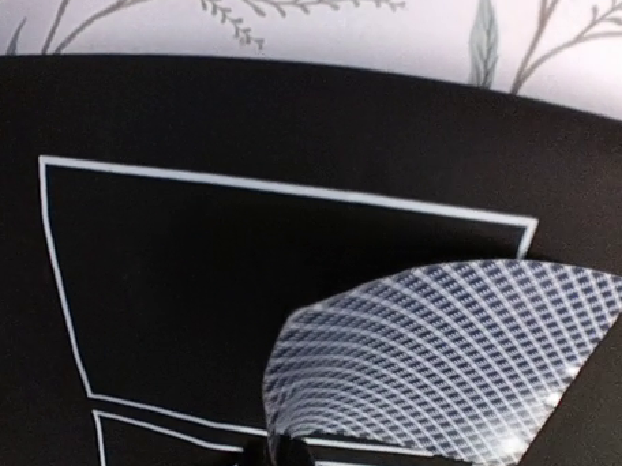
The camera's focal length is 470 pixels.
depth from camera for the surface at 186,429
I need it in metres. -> About 0.113 metres from the camera.
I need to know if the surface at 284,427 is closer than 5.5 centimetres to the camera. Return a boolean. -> False
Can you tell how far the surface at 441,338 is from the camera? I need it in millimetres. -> 93 millimetres from the camera.
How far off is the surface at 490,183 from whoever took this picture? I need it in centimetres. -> 8.0 centimetres from the camera.
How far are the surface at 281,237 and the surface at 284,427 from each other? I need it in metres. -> They're about 0.047 metres apart.
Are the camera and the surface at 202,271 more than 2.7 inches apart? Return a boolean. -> True
